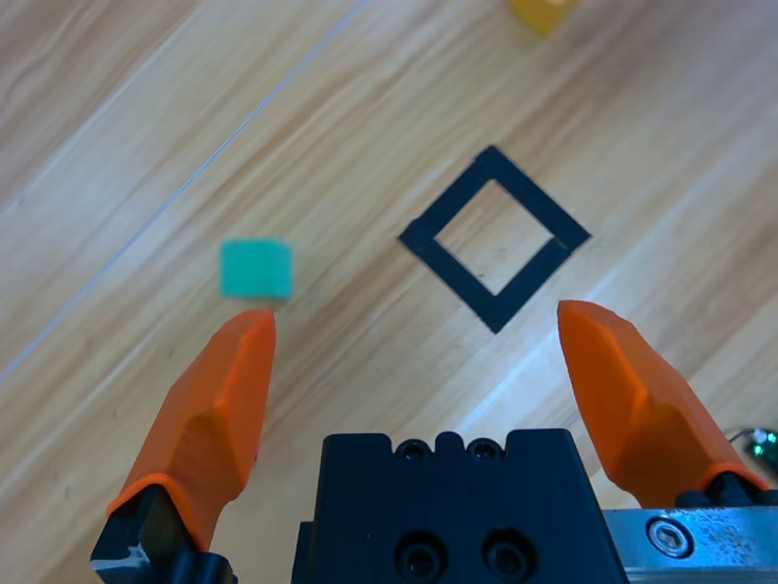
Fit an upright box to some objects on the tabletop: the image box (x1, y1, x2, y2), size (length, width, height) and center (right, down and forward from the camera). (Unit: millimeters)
- green cube: [221, 240, 293, 299]; [42, 38, 41]; [-93, -14, 352] mm

